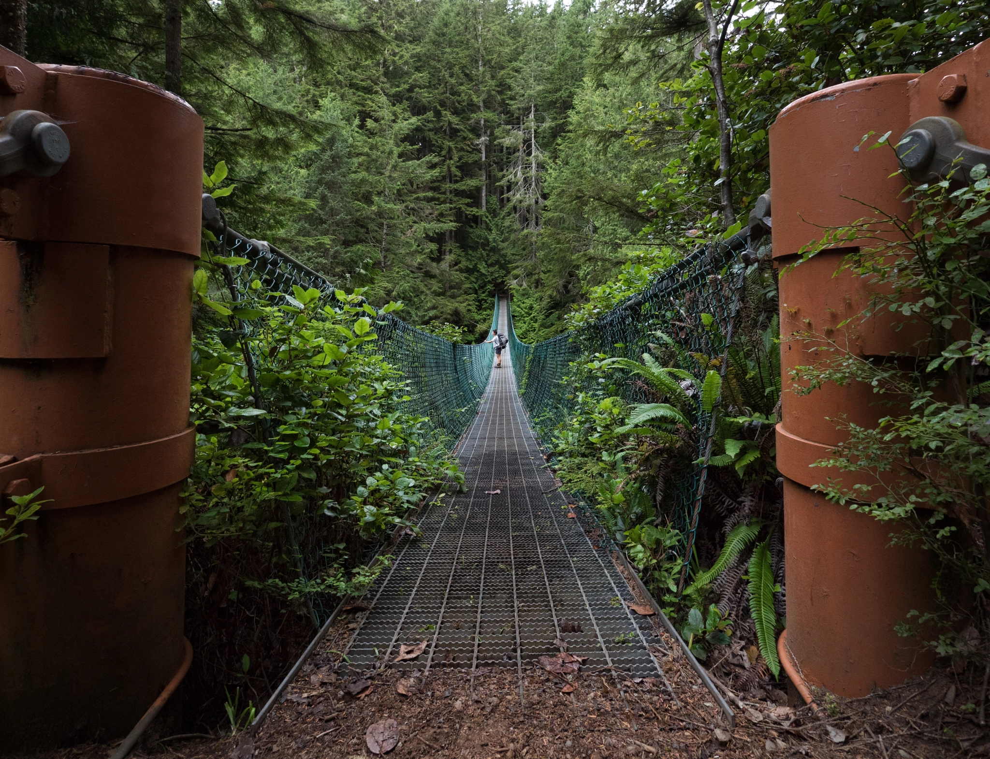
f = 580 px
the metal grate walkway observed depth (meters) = 3.26
